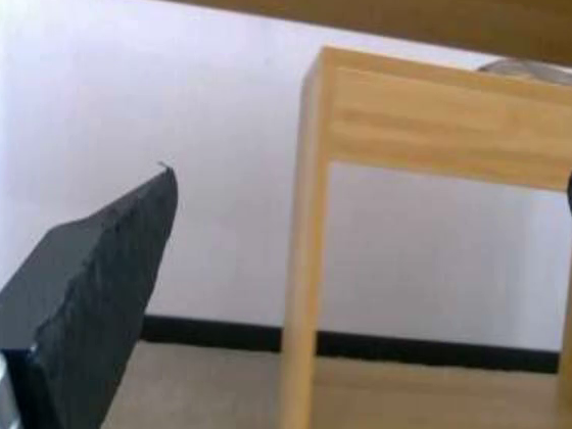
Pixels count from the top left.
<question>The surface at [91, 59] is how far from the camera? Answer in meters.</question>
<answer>The distance from the camera to the surface at [91, 59] is 1.145 meters.</answer>
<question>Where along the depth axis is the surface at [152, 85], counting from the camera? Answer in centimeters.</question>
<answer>The estimated depth of the surface at [152, 85] from the camera is 115.5 centimeters.</answer>
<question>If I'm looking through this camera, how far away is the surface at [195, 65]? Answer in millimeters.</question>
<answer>Along the camera's viewing axis, the surface at [195, 65] is 1152 millimeters out.</answer>
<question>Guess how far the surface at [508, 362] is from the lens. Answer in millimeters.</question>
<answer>The distance from the camera to the surface at [508, 362] is 1225 millimeters.</answer>
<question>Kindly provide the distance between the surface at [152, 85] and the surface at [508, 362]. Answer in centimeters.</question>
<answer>The surface at [508, 362] lies at a distance from the surface at [152, 85] of about 101.6 centimeters.</answer>
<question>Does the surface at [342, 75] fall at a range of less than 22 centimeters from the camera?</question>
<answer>nope</answer>
